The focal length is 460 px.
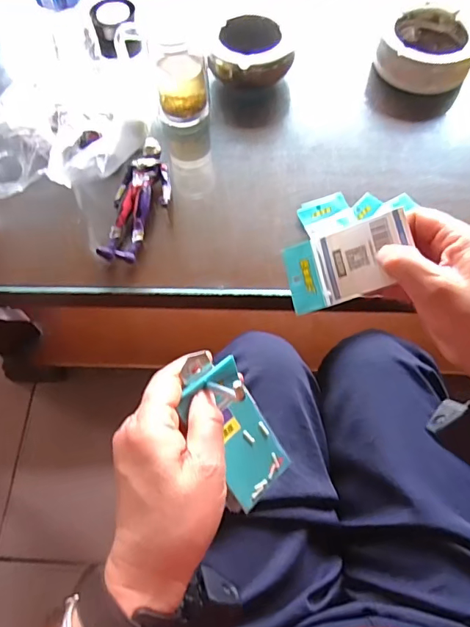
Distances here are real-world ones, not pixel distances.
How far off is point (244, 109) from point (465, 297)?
1.738 ft

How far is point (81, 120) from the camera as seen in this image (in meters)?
0.57

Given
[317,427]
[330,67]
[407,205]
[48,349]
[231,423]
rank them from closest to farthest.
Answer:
[231,423]
[317,427]
[407,205]
[330,67]
[48,349]

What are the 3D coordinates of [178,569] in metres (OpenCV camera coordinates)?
(-0.031, 0.141, 0.256)

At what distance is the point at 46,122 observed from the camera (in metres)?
0.61

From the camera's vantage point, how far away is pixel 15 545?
85.1cm

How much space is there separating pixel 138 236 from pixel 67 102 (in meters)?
0.22

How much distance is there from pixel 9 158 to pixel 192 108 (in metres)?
0.26

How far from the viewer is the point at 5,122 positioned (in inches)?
24.37

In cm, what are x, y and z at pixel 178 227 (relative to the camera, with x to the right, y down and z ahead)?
(-7.2, -11.0, 59.9)

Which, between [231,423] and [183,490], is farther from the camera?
[231,423]

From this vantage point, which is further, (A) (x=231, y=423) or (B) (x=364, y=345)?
(B) (x=364, y=345)

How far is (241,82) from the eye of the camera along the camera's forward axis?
0.67 metres

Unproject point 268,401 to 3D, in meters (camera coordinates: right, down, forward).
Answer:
(0.033, 0.087, 0.461)

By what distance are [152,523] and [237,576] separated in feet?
0.56

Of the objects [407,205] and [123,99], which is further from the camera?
[123,99]

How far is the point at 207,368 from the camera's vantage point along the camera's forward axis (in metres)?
0.33

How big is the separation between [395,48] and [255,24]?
0.20m

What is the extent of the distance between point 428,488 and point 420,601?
0.09 metres

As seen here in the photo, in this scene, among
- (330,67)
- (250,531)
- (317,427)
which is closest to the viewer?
(250,531)

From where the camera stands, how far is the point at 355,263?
34.9cm

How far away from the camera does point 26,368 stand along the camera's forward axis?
935 millimetres

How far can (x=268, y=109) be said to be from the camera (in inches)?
28.05
